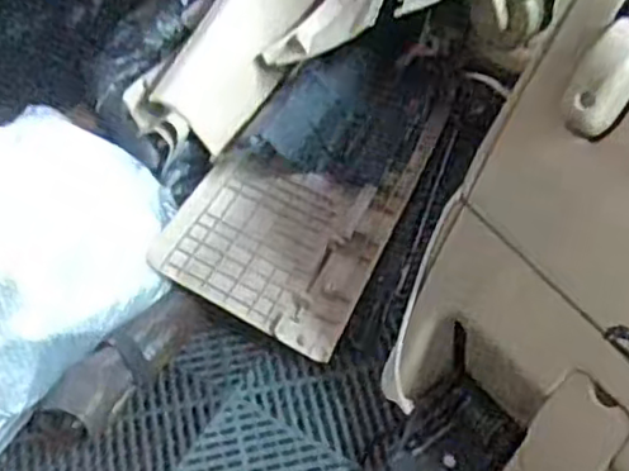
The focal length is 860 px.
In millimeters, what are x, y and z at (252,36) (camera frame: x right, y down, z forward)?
(-82, -265, 1144)

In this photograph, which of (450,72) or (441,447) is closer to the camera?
(441,447)

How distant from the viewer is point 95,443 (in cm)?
91.6

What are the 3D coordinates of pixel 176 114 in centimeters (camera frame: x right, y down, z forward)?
(-16.7, -14.7, 104.2)

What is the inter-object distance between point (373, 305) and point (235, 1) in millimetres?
443

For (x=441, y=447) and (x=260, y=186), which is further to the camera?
(x=260, y=186)

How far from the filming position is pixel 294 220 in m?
1.063

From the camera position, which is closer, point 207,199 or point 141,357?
point 141,357

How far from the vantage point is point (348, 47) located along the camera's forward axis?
3.749 feet

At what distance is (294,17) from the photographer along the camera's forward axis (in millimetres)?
1189

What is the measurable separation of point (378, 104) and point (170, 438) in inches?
20.07

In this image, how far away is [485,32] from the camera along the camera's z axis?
1109 mm

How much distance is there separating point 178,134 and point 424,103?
1.079ft

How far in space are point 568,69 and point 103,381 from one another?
1.773 ft

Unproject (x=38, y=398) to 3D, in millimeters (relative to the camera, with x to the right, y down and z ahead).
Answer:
(-288, 170, 887)

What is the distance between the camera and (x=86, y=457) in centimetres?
91.7

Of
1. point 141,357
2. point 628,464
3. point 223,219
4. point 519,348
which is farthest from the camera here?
point 223,219

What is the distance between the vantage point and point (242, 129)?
43.96 inches

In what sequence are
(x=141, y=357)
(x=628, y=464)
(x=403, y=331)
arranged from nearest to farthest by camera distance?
(x=628, y=464), (x=403, y=331), (x=141, y=357)

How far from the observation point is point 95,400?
880mm

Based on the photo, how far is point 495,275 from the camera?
0.753 metres

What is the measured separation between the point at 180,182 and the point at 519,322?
48.3cm

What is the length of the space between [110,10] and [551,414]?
76.9 cm
